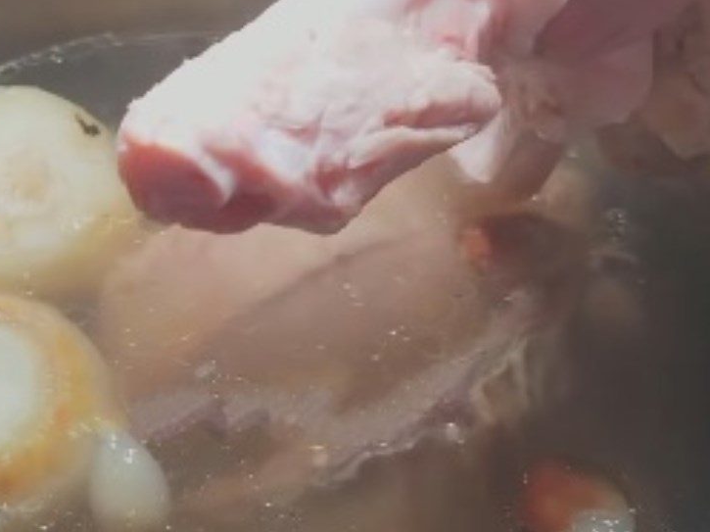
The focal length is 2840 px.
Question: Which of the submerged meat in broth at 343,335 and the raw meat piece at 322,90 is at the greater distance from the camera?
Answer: The farther one is the submerged meat in broth.

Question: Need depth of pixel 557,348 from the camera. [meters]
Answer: That's 0.86 meters.

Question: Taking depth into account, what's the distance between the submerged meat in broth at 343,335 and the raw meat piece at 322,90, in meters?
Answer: It's about 0.15 meters.

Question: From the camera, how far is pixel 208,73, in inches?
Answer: Roughly 28 inches.

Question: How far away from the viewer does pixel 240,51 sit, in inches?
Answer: Roughly 28 inches from the viewpoint.

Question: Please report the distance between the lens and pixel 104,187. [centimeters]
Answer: 90 centimeters or so.

